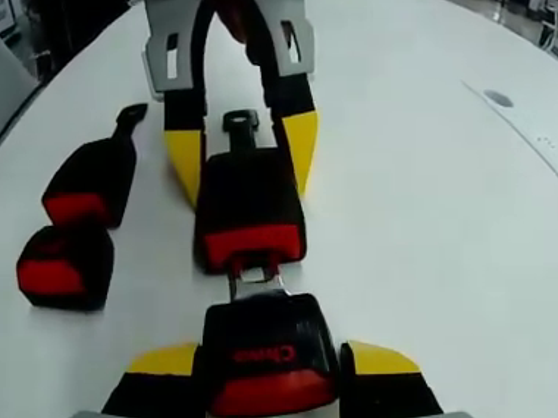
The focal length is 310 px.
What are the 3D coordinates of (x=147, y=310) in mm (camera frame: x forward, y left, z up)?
(140, 65, -51)

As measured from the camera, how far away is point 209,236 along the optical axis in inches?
5.52

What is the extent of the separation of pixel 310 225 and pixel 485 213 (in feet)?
0.41

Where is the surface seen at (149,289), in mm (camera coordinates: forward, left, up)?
(148, 67, -42)

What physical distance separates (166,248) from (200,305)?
0.04 m

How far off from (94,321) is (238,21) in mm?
199

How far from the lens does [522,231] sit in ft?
0.56

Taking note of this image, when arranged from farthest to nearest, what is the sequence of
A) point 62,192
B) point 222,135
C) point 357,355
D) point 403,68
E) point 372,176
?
point 403,68
point 222,135
point 372,176
point 62,192
point 357,355

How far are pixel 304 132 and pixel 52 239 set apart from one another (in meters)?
0.15

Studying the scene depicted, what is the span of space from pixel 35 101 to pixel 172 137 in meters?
0.38

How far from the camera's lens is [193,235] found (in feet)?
0.56

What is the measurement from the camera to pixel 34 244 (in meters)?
0.13

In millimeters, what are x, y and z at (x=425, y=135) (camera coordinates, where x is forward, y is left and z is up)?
(240, -125, 62)

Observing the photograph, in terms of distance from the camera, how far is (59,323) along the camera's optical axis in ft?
0.43

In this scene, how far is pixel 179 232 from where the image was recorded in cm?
17.3

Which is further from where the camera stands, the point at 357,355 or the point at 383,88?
the point at 383,88

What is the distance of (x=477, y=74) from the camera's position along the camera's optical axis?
349 mm

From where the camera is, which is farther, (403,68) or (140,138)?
(403,68)

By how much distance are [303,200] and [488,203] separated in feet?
0.45

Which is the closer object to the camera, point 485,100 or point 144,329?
point 144,329

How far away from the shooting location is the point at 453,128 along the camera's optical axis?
0.820 ft

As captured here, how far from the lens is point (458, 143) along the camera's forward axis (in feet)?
0.77

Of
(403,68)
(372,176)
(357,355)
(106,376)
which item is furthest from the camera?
(403,68)
